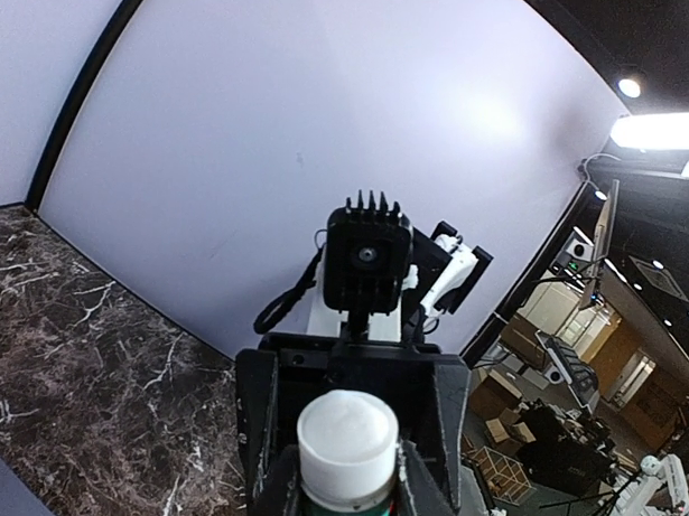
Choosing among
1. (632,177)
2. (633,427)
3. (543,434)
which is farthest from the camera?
(633,427)

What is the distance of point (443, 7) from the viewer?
620 millimetres

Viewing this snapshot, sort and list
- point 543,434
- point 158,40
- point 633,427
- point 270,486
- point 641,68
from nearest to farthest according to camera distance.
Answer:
point 270,486, point 158,40, point 641,68, point 543,434, point 633,427

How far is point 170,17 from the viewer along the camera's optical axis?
24.39 inches

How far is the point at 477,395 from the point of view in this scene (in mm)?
3355

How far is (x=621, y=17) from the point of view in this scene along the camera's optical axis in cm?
150.3

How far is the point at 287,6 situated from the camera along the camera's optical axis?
0.621 metres

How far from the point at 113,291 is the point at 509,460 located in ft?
9.450

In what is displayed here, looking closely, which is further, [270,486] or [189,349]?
[189,349]

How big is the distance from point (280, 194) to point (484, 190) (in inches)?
15.39

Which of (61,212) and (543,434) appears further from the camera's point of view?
(543,434)

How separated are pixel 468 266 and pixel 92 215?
75.5cm

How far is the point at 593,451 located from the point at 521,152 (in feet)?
11.267

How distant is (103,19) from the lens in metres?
0.572

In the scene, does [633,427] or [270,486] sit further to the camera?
[633,427]

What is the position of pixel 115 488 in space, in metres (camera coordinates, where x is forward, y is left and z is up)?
(0.328, 0.258, -0.262)

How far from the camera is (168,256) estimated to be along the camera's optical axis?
733mm

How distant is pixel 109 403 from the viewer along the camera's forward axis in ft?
1.401

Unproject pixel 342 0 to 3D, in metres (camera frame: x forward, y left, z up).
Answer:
(0.619, 0.003, 0.489)

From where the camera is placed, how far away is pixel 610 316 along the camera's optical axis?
174.88 inches

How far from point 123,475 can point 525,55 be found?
0.954m

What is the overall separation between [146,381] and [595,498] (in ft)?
13.820

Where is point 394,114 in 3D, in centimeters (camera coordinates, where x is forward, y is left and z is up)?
(67.4, -9.3, 26.4)
